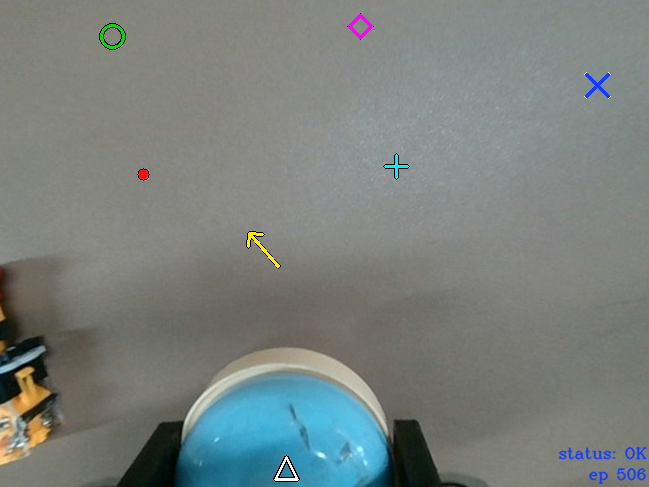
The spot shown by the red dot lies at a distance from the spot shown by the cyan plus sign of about 11 centimeters.
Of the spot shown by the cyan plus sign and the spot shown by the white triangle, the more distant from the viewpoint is the spot shown by the cyan plus sign.
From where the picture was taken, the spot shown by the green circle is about 21 centimeters away.
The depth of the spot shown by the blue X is 21 centimeters.
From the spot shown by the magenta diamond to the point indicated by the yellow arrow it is 10 centimeters.
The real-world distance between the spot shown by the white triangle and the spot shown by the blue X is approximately 19 centimeters.
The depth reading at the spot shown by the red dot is 22 centimeters.
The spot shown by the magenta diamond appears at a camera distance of 21 centimeters.
